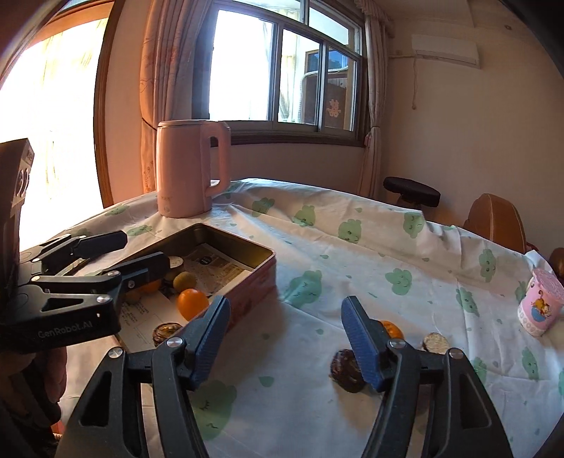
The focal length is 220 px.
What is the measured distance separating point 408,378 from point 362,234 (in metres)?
0.336

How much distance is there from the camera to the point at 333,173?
75.62 inches

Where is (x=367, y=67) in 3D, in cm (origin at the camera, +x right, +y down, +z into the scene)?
(88.4, -186.3, 159.9)

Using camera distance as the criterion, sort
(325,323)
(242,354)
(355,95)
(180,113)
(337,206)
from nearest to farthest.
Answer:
1. (242,354)
2. (325,323)
3. (337,206)
4. (180,113)
5. (355,95)

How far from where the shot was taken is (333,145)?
1.777 metres

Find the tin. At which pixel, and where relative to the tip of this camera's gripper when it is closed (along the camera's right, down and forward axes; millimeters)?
(263,273), offset (-24, -3, 104)

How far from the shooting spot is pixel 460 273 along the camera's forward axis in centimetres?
28.1

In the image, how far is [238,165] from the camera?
1281 mm

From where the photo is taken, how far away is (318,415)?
0.130 m

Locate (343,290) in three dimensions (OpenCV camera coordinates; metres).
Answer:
(0.073, 0.060, 0.259)

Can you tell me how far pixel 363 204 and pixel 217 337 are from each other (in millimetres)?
375

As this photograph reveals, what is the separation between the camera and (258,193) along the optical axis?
1.542ft

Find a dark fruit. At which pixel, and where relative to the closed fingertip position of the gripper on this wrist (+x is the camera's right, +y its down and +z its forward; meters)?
(347, 370), offset (0.049, 0.065, 0.017)

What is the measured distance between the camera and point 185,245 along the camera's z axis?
305 millimetres

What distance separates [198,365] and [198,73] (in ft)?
4.306

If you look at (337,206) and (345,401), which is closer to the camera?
(345,401)

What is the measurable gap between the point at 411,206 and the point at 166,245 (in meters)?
2.055

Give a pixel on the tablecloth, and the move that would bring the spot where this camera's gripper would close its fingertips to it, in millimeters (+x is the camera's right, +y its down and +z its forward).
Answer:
[317,275], offset (43, 7, 155)

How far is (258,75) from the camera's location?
1150 millimetres

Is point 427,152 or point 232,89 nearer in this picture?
point 232,89
